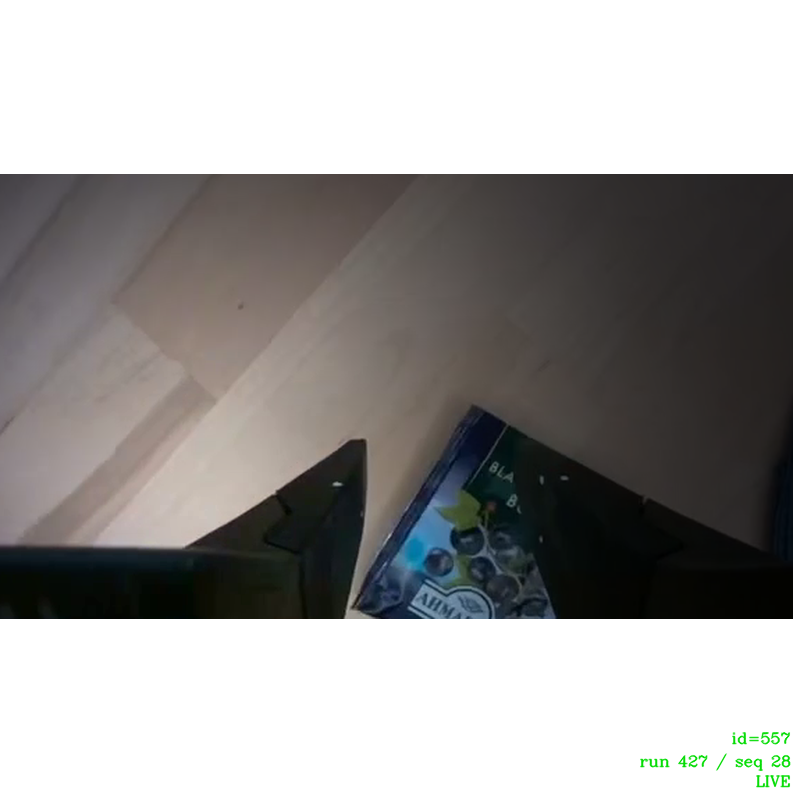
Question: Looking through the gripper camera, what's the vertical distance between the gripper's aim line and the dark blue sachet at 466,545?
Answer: I'd say 0.038 metres down.

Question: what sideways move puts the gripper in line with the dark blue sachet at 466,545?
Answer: 0.014 metres right to line up with the dark blue sachet at 466,545.

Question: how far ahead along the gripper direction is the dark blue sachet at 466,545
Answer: About 0.015 metres.

